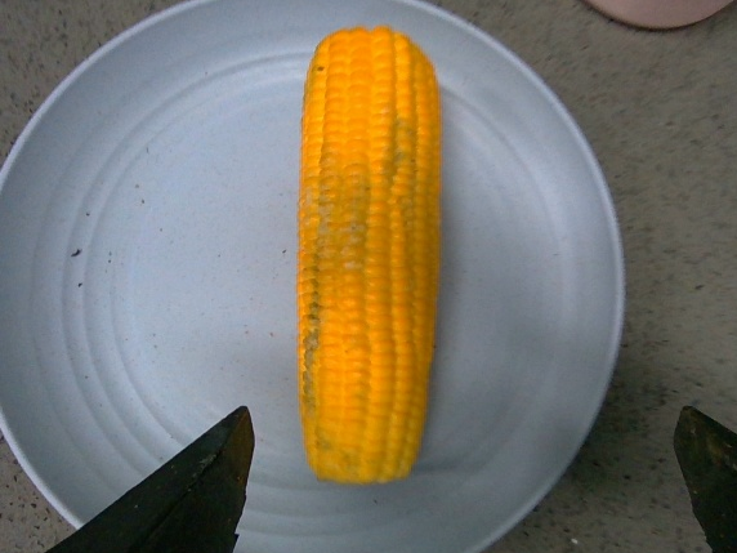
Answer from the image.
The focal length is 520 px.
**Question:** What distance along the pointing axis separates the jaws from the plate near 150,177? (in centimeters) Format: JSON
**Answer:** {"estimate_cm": 12.1}

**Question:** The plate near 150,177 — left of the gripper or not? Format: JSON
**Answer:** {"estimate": true}

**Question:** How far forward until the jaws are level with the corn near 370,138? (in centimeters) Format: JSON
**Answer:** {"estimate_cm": 8.5}

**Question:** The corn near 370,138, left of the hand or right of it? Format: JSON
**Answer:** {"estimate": "left"}

